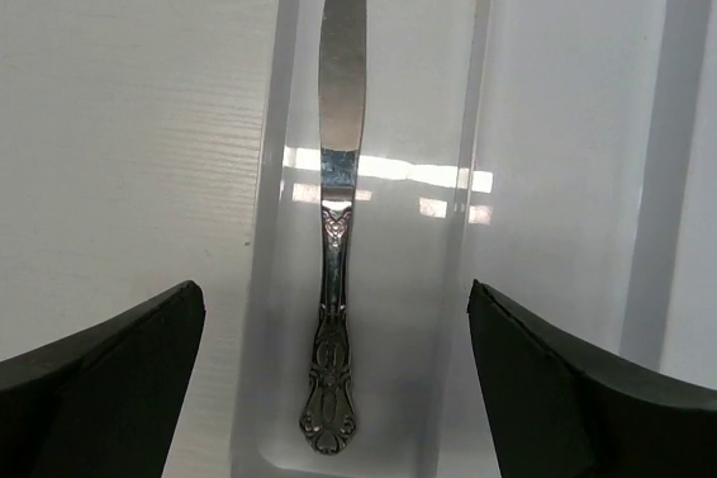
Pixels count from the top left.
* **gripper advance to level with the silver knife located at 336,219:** 2.5 in
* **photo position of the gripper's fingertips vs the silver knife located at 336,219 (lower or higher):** lower
